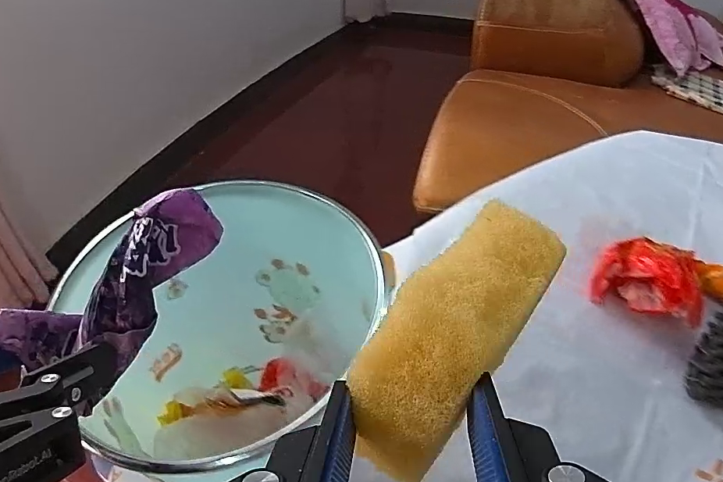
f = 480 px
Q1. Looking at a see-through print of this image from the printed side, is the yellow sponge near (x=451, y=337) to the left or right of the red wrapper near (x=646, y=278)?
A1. Left

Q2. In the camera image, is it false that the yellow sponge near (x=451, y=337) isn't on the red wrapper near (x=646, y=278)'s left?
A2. Yes

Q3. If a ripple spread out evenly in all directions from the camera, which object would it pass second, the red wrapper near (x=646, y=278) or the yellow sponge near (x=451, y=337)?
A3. The red wrapper

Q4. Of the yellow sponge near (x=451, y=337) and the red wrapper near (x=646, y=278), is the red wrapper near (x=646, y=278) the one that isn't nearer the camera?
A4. Yes

